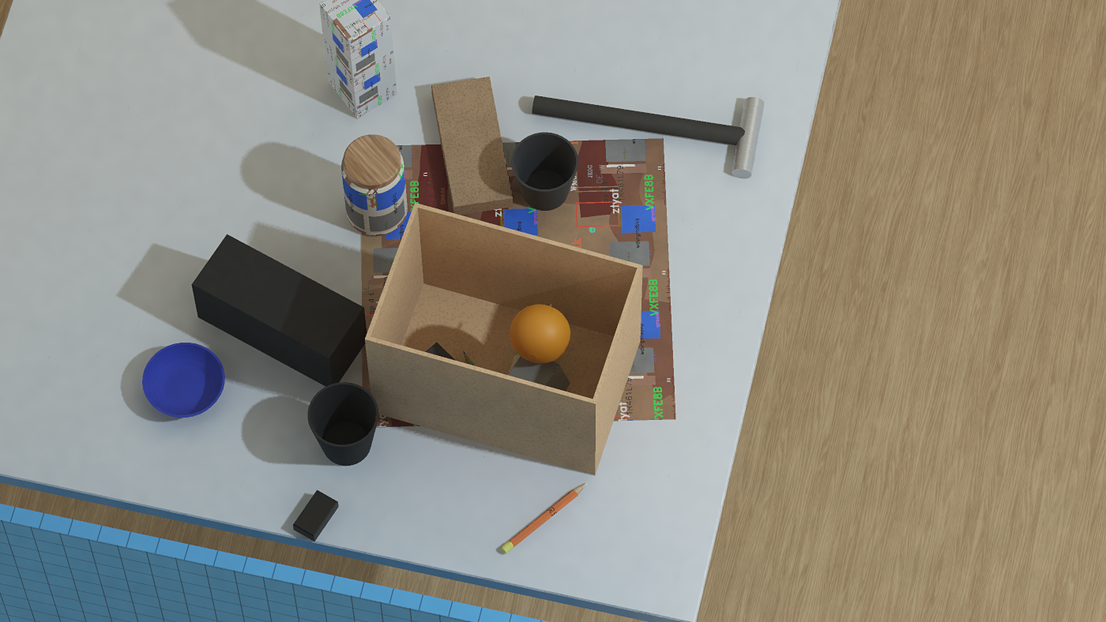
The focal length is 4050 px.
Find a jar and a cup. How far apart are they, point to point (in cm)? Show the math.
Jar: at (374, 185), depth ≈ 521.2 cm
Cup: at (544, 169), depth ≈ 537.5 cm
Gap across the image ≈ 22.1 cm
Depth gap = 537.5 - 521.2 = 16.3 cm
Distance = sqrt(gap across the image^2 + depth gap^2) = sqrt(22.1^2 + 16.3^2) = 27.5 cm
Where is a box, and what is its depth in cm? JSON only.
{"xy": [359, 53], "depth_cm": 527.2}
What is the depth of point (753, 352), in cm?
526.4
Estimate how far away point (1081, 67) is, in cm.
639.5
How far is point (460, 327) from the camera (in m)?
5.28
